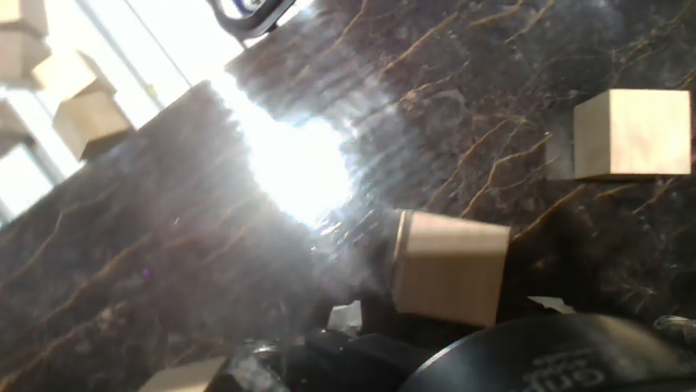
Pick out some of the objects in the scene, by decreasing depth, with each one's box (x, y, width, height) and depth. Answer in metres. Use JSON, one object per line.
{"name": "wooden block", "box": [32, 51, 83, 50], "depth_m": 0.313}
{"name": "wooden block", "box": [0, 30, 50, 58], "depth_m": 0.312}
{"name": "wooden block", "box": [53, 91, 80, 69], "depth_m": 0.311}
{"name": "wooden block", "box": [574, 89, 118, 90], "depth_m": 0.293}
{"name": "wooden block", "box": [390, 211, 120, 116], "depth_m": 0.243}

